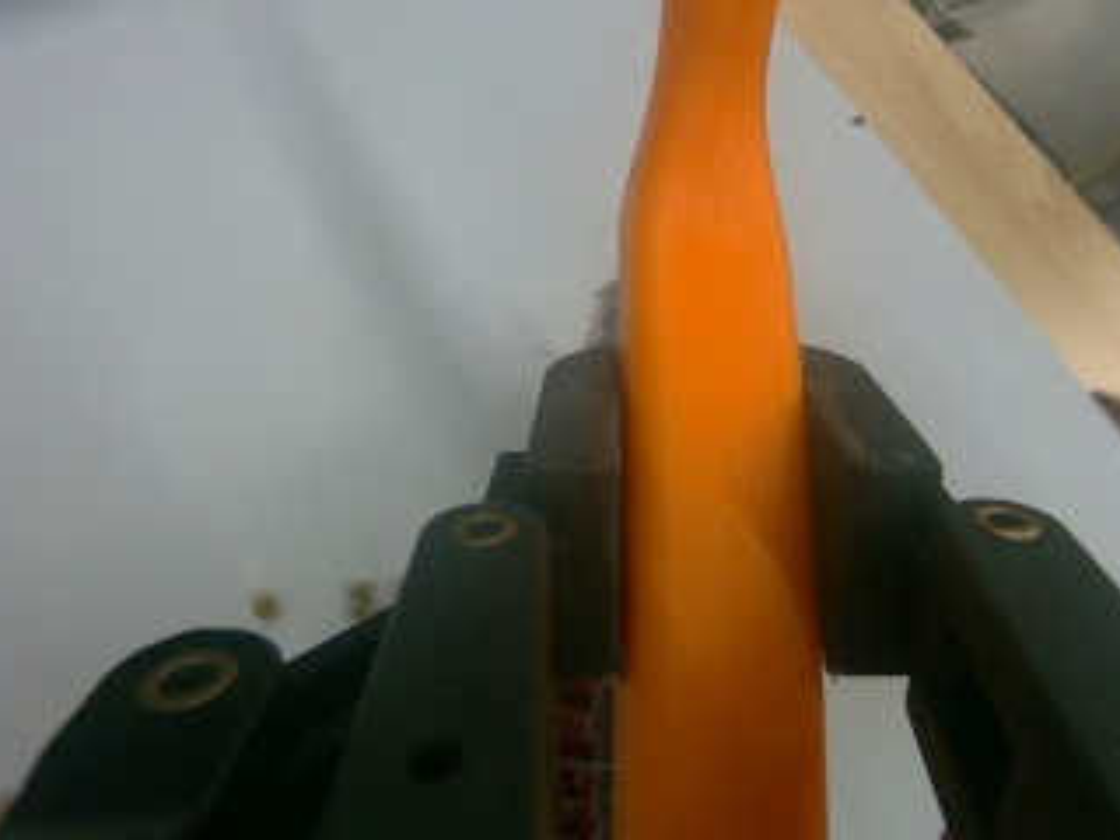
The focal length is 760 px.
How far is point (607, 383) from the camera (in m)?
0.099
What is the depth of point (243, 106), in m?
0.209
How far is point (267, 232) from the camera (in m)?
0.197
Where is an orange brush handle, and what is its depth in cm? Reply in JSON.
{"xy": [719, 750], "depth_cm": 8.1}
